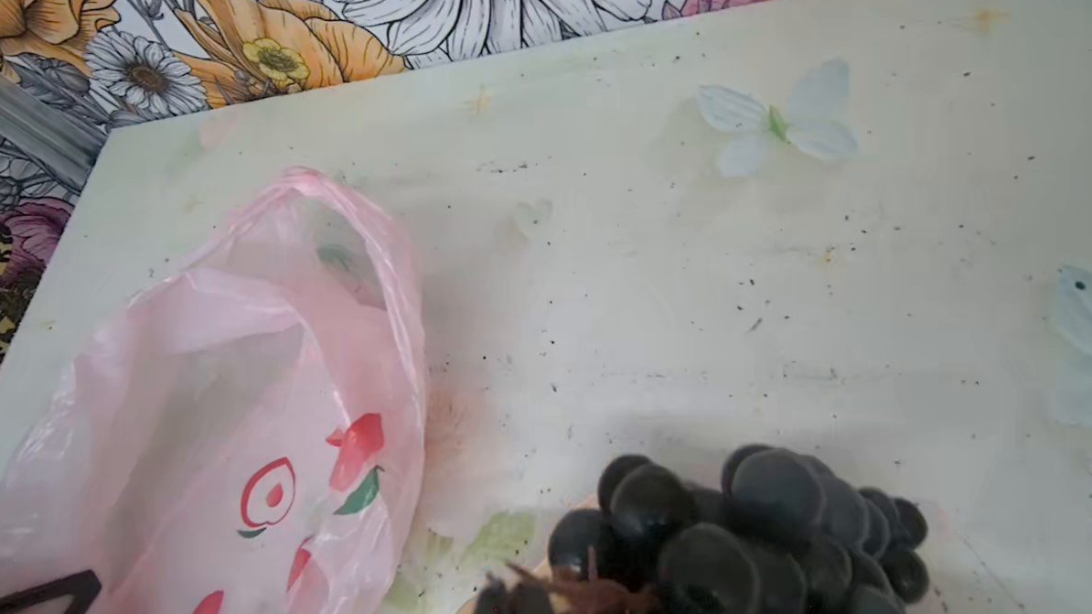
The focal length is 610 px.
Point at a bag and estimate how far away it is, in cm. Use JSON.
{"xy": [221, 448], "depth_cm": 49.2}
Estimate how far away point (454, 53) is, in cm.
59.8
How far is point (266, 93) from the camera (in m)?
0.67
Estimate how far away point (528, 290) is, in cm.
45.4
